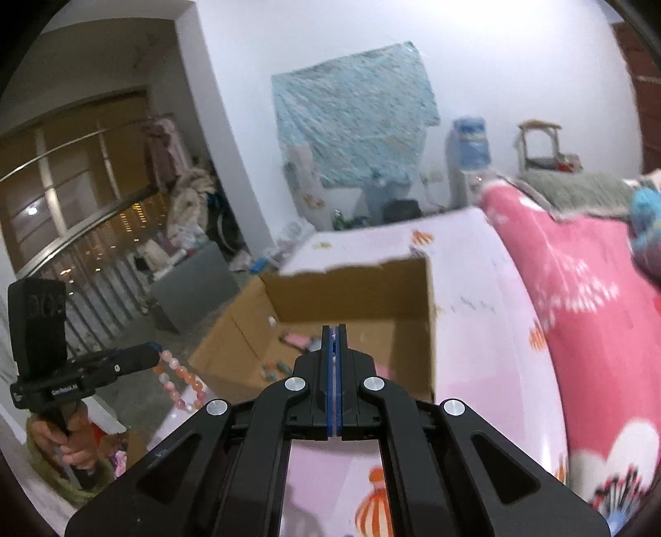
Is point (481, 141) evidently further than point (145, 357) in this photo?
Yes

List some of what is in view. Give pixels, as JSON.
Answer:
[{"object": "pink blanket", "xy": [587, 314]}]

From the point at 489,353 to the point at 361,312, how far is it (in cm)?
20.9

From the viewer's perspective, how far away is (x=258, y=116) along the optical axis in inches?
64.06

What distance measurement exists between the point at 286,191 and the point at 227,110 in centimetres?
85.5

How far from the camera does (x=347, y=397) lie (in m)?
0.079

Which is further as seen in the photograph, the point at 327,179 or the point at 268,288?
the point at 327,179

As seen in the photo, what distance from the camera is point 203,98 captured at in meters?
1.294

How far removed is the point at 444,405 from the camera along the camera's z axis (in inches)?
2.72

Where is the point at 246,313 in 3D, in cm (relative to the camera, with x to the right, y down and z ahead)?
(-14.6, 6.8, 38.5)

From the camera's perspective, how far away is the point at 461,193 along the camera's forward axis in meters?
1.711

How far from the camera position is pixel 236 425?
67 mm

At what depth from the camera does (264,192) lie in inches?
69.31

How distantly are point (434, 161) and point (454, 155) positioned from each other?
16.4cm

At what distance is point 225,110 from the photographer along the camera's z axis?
1.335 m

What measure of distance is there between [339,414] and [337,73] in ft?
6.834

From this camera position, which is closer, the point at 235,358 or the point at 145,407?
the point at 235,358

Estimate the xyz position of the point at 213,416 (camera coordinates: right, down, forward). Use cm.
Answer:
(-3.9, 4.6, 6.4)
